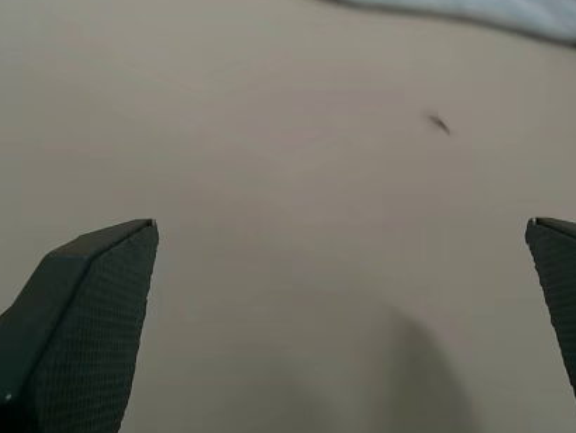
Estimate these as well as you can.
**Question:** Identify whichever of the surface at (457, 404) and the surface at (326, 23) lies farther from the camera.
**Answer:** the surface at (326, 23)

**Question:** Is the surface at (63, 325) in excess of 1 inch from the lens? Yes or no?
**Answer:** yes

**Question:** How far back from the lens is the surface at (364, 346)?
**Answer:** 4.4 inches

**Question:** What's the spatial distance between the surface at (403, 409) and the surface at (136, 256)?
**Answer:** 2.2 inches

